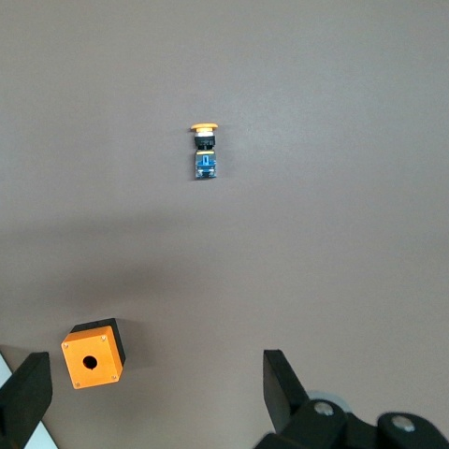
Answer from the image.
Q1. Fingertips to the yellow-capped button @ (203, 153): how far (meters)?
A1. About 0.390 meters.

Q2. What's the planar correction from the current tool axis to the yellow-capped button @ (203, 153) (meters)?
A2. Right 0.046 meters; up 0.121 meters.

